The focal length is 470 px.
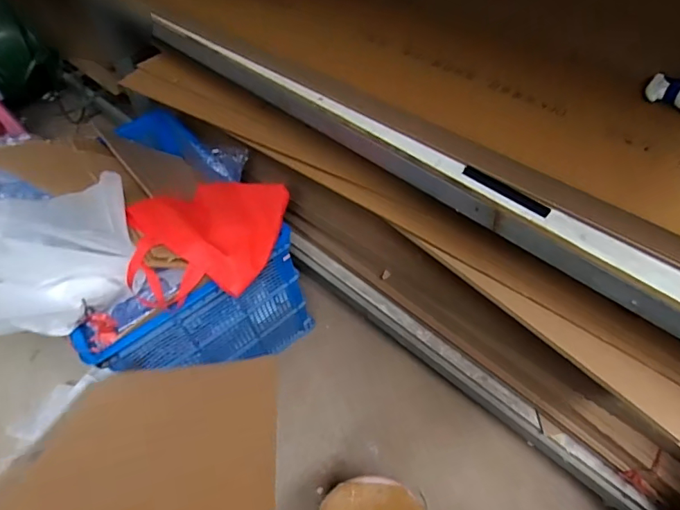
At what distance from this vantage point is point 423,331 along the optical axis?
4.634ft

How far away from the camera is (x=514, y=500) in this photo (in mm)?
1230

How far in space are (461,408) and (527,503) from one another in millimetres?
295

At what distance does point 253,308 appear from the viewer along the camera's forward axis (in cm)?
140.6

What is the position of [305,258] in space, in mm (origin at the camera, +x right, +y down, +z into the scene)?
(-117, 13, 1667)

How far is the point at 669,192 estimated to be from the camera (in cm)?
80.8

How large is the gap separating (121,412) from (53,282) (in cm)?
53.0

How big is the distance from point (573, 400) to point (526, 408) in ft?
0.492

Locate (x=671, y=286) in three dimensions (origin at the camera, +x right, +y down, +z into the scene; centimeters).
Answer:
(51.6, 4.9, 67.8)

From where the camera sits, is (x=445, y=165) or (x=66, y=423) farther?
(x=445, y=165)

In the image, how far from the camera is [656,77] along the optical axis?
0.916 metres

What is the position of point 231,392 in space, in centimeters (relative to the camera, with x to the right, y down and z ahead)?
(-15.8, 20.5, 71.8)

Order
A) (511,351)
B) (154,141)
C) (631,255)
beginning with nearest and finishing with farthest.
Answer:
(631,255) → (511,351) → (154,141)

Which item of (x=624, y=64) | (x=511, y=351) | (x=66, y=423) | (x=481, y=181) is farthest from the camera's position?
(x=511, y=351)

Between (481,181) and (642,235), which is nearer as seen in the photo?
(642,235)

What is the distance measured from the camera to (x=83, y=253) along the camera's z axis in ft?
3.713

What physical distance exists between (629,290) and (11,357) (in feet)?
6.272

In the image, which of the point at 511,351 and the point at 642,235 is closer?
the point at 642,235

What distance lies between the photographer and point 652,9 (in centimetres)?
101.7

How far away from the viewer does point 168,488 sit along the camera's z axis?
0.629 meters

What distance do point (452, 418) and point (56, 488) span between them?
3.443 feet

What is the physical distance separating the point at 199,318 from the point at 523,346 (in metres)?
0.850

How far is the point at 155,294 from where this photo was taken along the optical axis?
3.768 feet
